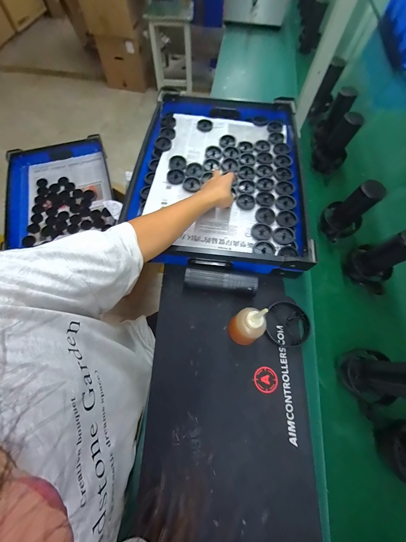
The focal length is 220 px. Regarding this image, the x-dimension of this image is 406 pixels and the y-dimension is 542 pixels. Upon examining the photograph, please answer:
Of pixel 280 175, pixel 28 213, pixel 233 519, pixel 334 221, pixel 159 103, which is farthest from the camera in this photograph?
pixel 28 213

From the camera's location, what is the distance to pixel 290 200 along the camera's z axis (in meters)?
0.599

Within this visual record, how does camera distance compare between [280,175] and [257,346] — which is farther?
[280,175]

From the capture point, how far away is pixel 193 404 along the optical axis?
42.2 centimetres

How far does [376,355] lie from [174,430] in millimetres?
414

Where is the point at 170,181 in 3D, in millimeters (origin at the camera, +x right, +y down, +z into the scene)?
(-96, -262, 634)

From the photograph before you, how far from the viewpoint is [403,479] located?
0.383 m

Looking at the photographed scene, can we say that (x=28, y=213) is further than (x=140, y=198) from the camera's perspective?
Yes

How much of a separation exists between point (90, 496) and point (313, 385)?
41.2cm

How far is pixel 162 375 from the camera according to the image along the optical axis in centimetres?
44.1

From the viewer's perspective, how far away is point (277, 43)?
116.8 centimetres

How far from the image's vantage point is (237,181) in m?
0.633

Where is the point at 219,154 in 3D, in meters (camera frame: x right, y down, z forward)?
(0.052, -0.371, 0.686)

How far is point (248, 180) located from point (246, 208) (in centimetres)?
10.6

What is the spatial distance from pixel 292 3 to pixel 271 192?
1.514 meters

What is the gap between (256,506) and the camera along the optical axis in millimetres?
367

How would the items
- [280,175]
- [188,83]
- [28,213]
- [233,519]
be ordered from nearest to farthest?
1. [233,519]
2. [280,175]
3. [28,213]
4. [188,83]

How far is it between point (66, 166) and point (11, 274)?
134.3 cm

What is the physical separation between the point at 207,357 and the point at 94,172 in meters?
1.253

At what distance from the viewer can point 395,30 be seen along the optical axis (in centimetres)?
117.4

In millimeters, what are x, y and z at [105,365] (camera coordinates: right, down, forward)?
(-140, 137, 311)

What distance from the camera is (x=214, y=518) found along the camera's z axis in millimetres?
355

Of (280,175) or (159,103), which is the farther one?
(159,103)
